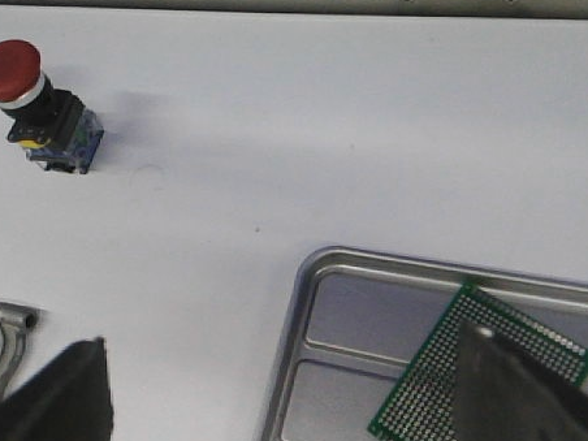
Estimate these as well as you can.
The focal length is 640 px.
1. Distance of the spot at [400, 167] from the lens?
33.2 centimeters
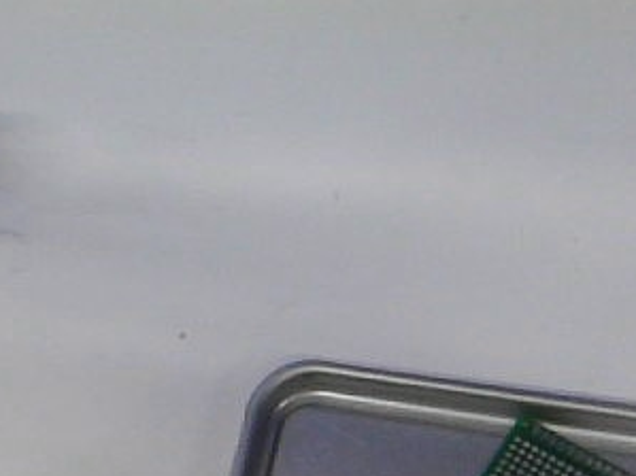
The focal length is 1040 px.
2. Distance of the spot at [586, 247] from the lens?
32.0 centimeters
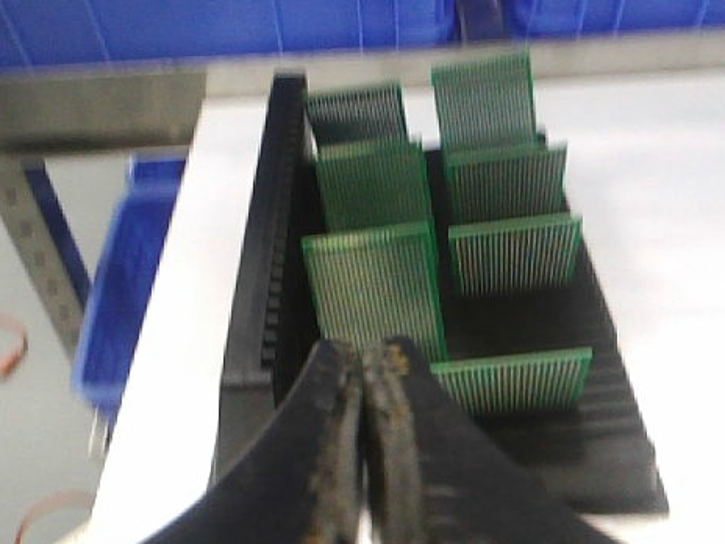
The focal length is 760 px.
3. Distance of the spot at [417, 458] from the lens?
8.6 centimeters
